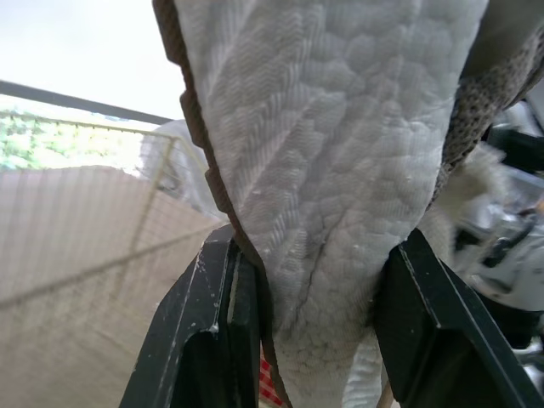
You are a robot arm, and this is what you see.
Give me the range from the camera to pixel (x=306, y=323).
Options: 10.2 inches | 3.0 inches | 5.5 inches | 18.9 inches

3.0 inches

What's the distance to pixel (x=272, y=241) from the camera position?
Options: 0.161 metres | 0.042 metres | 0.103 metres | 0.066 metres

0.066 metres

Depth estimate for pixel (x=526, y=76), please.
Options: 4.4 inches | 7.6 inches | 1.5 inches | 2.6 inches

2.6 inches

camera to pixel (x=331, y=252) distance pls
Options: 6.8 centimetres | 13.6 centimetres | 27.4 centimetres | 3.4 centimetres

6.8 centimetres

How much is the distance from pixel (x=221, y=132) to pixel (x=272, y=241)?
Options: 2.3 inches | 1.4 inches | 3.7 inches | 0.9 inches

0.9 inches

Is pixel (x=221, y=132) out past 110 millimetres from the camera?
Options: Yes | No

No

